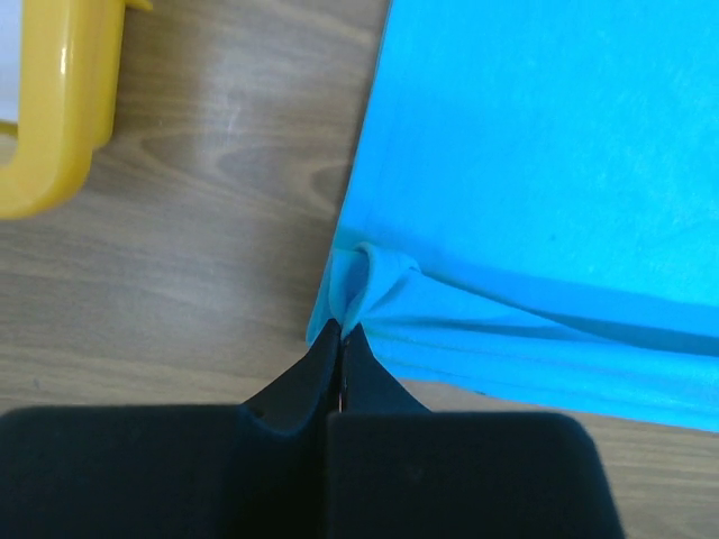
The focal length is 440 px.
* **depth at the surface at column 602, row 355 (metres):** 0.20
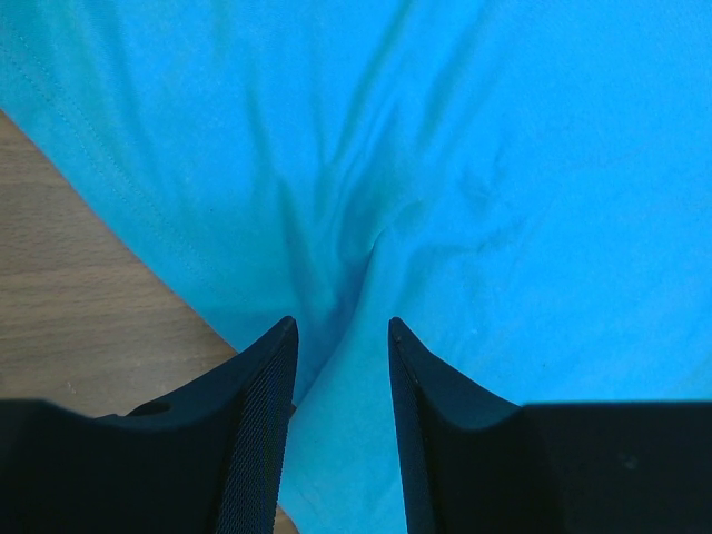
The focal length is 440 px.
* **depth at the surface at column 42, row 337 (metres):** 0.17
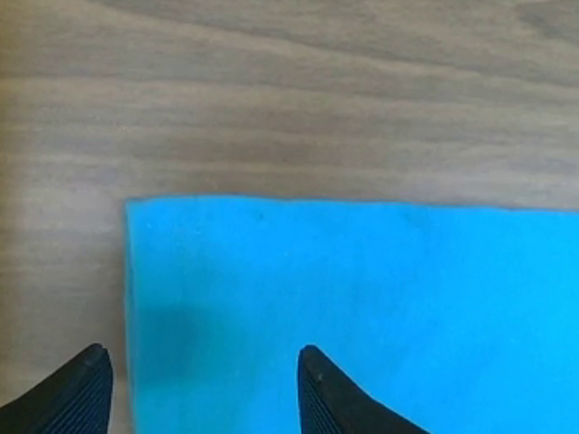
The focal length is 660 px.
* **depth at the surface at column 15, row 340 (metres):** 0.18
